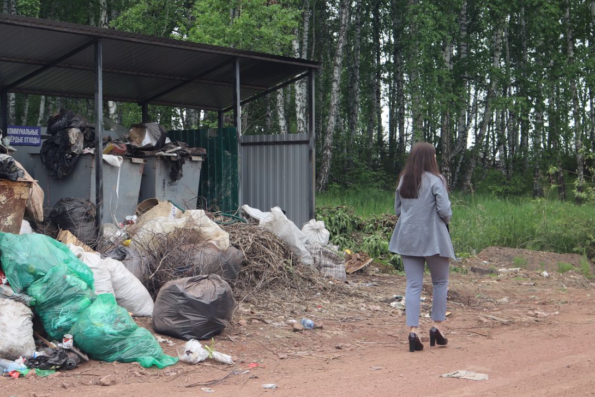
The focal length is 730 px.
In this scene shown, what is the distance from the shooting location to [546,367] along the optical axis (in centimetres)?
615

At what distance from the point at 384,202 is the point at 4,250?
1406 cm

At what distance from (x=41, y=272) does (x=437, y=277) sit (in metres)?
3.62

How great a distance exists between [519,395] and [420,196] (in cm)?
211

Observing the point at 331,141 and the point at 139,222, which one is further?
the point at 331,141

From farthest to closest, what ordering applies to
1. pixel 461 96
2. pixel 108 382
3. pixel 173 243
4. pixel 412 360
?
1. pixel 461 96
2. pixel 173 243
3. pixel 412 360
4. pixel 108 382

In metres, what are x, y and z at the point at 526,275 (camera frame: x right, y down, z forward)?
(3.55, 1.19, 11.89)

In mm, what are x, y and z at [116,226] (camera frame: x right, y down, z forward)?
(-2519, 391, 10017)

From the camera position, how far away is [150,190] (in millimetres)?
11194

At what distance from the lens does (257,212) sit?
35.2 ft

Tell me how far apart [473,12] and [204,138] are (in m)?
18.0

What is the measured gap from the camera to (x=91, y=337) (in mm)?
5870

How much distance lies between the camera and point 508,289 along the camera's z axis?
424 inches

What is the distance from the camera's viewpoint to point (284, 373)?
19.3ft

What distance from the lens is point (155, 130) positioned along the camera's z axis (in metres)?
11.4

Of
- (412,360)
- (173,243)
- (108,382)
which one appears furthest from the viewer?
(173,243)

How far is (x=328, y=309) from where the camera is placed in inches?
344

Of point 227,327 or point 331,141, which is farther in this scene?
point 331,141

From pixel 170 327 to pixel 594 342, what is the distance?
3.99m

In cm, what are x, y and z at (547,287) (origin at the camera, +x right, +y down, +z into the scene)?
(361, 128, 1110)

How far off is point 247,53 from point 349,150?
56.5 feet

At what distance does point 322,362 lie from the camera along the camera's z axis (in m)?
6.36

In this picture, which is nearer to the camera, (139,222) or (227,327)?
(227,327)
